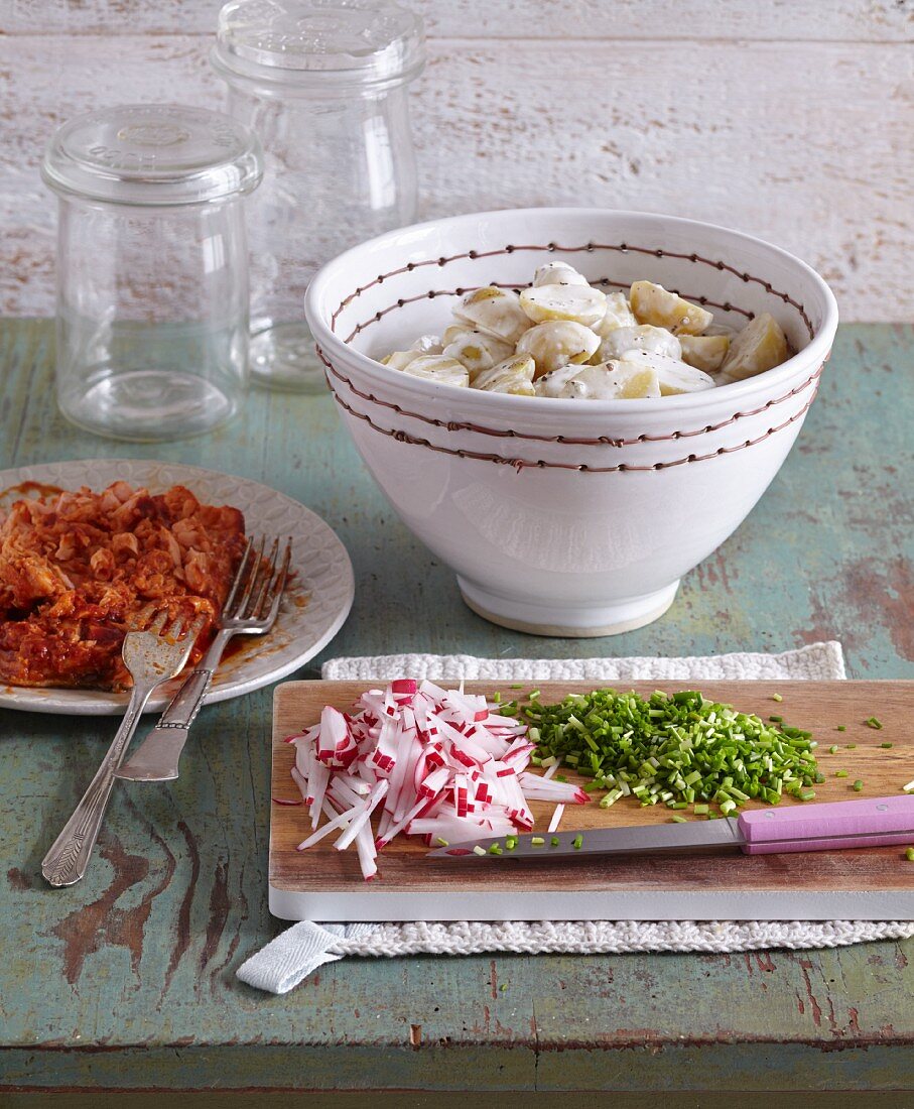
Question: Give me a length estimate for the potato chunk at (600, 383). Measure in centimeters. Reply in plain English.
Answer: Lengthwise, the potato chunk at (600, 383) comes in at around 4.8cm.

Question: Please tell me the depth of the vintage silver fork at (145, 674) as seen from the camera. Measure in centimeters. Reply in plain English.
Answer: The vintage silver fork at (145, 674) sits 82.8cm from the camera.

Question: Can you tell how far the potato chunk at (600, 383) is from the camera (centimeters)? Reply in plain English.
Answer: The estimated depth of the potato chunk at (600, 383) from the camera is 82.3cm.

